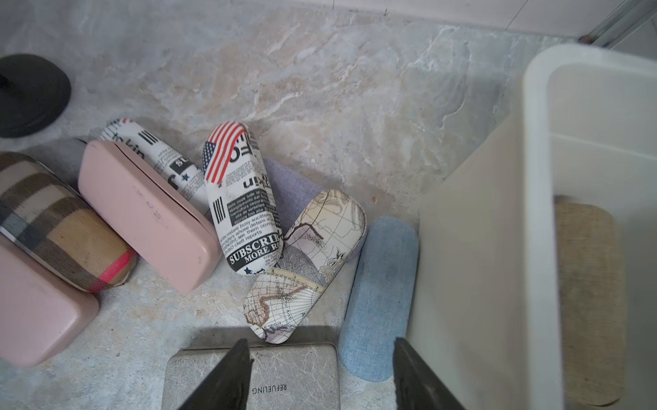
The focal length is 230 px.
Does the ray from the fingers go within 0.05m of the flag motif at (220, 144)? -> no
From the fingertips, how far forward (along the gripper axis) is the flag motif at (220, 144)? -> about 0.192m
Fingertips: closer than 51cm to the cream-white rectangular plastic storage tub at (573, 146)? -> yes
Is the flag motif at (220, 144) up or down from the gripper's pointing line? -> up
